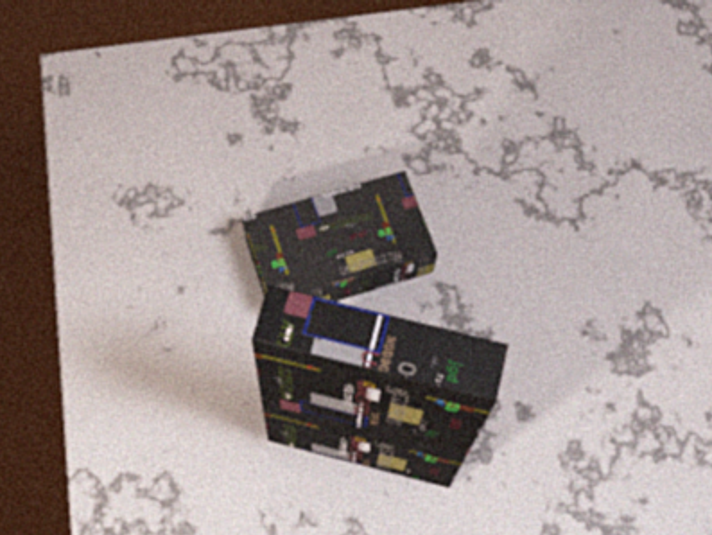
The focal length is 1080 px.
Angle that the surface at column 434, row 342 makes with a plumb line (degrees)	90
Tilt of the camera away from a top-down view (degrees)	24
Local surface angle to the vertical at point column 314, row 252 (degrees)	90
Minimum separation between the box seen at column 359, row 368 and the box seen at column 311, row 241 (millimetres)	61
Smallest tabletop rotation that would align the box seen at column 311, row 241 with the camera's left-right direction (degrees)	19
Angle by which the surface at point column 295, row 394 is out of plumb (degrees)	0
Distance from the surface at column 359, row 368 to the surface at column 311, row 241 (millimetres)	235
